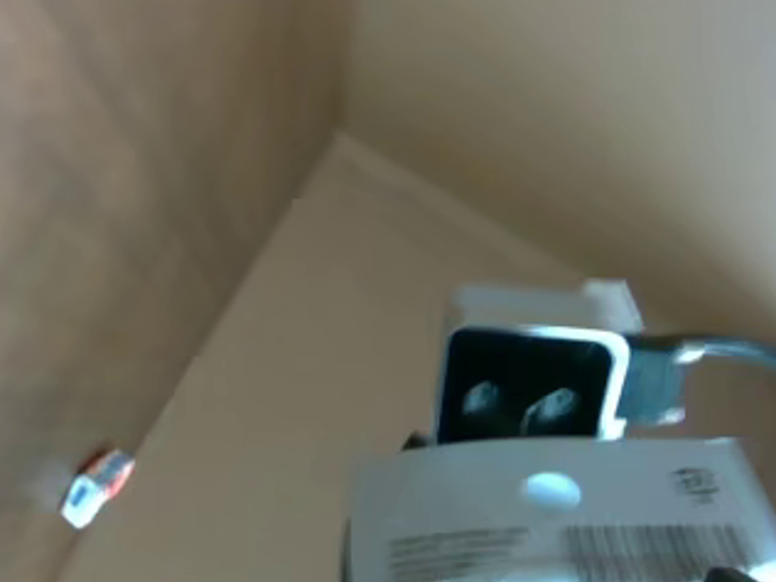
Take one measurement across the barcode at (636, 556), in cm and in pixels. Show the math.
True size ≈ 2.7 cm
Edges: (570, 556), (747, 556)
Size in pixels = 747 - 570 = 177 px
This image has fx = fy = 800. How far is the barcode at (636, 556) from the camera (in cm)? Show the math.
Distance = focal length × true size / size in pixels = 800 × 2.7 / 177 = 12.2 cm
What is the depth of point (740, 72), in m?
0.51
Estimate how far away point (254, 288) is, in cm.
97.5
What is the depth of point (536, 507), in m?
0.14
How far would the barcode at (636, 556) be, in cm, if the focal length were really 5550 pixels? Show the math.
Distance = focal length × true size / size in pixels = 5550 × 2.7 / 177 = 84.7 cm
